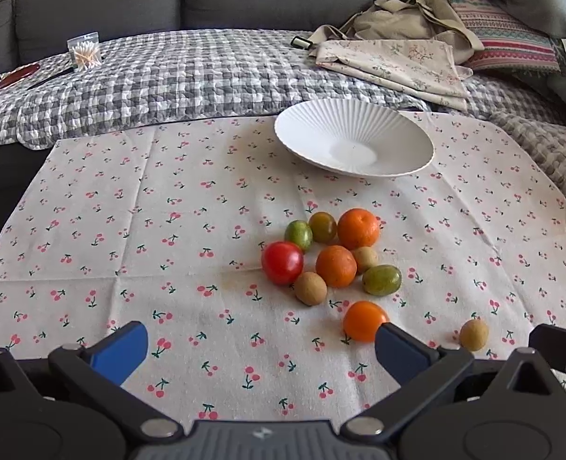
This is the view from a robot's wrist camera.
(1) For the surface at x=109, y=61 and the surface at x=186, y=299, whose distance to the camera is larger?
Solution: The surface at x=109, y=61.
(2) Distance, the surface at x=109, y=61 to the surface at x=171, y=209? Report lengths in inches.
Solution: Approx. 19.4 inches.
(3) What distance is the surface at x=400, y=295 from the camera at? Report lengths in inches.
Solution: Approx. 11.9 inches.
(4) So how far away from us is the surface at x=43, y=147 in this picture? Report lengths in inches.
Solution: Approx. 19.3 inches.
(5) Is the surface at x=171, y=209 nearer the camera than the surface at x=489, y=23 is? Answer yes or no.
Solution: Yes.
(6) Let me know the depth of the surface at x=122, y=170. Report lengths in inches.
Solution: Approx. 17.0 inches.
